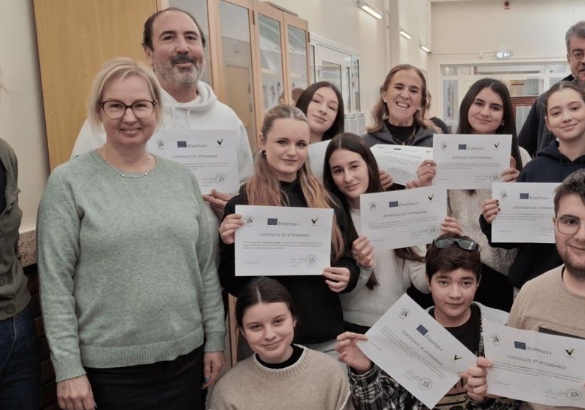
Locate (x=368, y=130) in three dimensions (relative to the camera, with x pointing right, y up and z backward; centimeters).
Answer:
(42, 40, -333)

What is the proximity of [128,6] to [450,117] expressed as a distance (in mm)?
14674

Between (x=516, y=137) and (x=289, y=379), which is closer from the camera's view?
(x=289, y=379)

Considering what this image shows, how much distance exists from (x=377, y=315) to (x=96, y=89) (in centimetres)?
132

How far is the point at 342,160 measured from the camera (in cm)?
253

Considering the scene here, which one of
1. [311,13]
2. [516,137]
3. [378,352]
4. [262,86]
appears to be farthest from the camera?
[311,13]

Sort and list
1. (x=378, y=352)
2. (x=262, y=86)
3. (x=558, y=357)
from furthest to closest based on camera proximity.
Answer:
(x=262, y=86)
(x=378, y=352)
(x=558, y=357)

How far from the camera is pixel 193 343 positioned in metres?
2.01

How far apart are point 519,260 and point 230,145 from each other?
49.0 inches

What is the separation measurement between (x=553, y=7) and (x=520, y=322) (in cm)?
1477

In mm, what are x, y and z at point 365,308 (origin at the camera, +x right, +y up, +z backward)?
(289, -410, -2417)

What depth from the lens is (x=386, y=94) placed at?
10.6ft

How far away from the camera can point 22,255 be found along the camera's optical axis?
2.47 meters

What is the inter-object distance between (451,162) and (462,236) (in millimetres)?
355

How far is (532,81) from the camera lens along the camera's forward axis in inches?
599

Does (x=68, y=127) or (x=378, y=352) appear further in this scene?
(x=68, y=127)

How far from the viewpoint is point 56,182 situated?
74.1 inches

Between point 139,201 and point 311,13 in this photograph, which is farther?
point 311,13

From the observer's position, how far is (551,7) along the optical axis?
14581 millimetres

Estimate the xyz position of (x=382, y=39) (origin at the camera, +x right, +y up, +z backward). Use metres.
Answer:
(1.56, 2.86, -10.64)

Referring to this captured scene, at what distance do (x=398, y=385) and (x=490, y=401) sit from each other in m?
0.31

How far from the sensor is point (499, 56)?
48.6 feet

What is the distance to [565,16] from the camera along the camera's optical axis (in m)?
14.6
